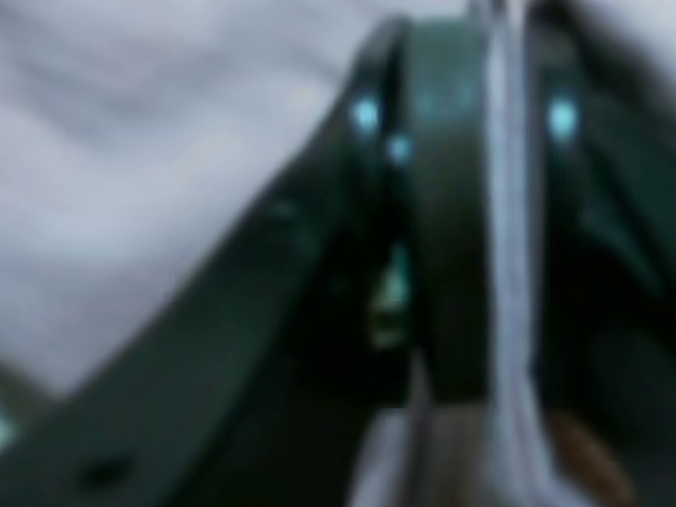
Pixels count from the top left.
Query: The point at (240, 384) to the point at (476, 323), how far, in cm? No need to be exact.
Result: 4 centimetres
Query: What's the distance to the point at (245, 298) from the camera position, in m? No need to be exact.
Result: 0.08 metres
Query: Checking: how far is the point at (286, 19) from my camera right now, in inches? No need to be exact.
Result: 7 inches
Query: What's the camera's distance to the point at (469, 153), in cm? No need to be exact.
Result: 9 centimetres
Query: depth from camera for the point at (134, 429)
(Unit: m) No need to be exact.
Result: 0.07 metres
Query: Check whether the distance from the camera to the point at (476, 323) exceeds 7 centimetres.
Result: yes
